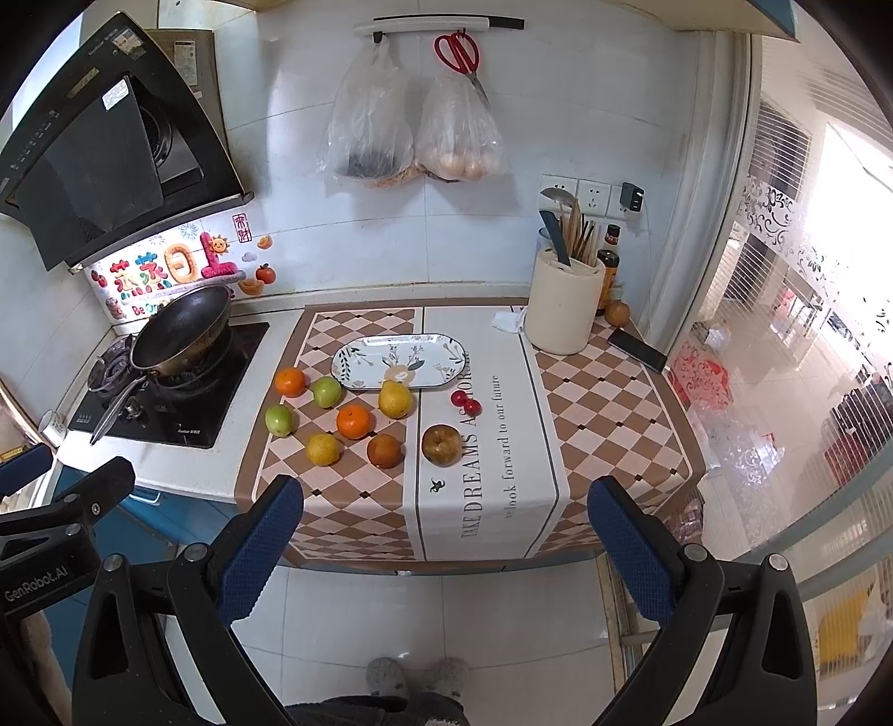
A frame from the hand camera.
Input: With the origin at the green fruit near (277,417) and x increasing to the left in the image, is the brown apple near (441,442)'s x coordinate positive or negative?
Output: Negative.
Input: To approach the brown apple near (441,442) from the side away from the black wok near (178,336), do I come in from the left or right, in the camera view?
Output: Right.
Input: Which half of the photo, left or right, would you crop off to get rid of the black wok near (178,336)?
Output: Left.
